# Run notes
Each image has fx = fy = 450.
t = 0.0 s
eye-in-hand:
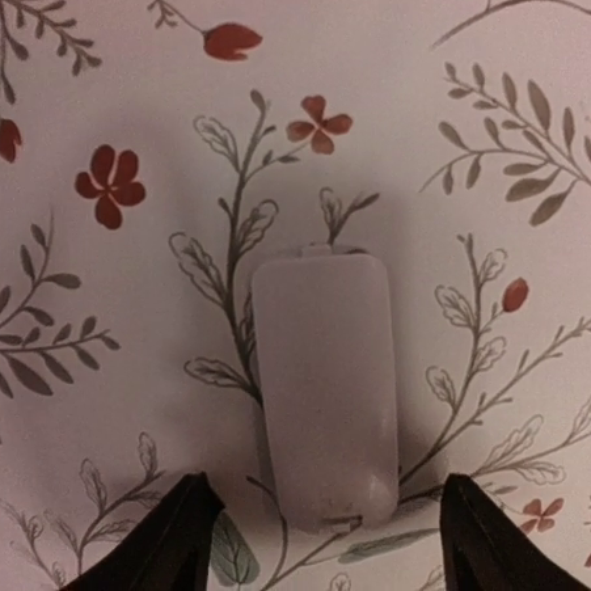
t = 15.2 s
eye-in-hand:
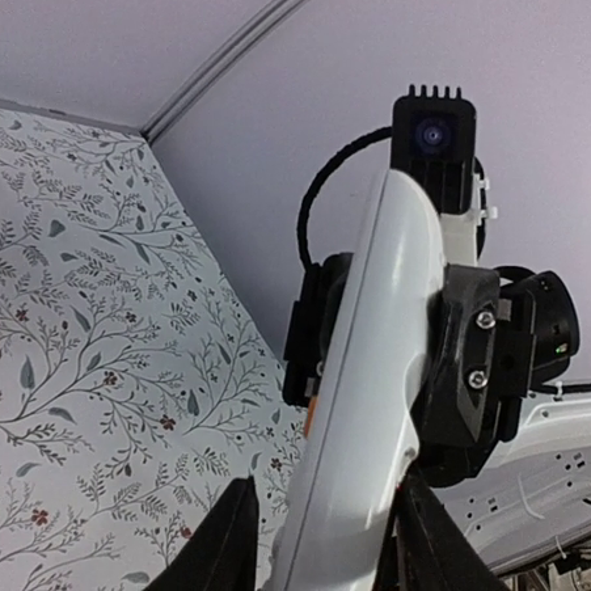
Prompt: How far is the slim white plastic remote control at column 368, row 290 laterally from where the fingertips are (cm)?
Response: 0.9 to the right

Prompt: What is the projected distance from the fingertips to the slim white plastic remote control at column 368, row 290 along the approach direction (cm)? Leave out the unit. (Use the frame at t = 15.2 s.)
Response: 2.0

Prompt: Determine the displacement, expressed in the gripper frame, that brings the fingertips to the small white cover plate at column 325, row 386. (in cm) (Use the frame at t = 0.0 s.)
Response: 0.0 to the left, then 2.5 up, then 1.2 forward

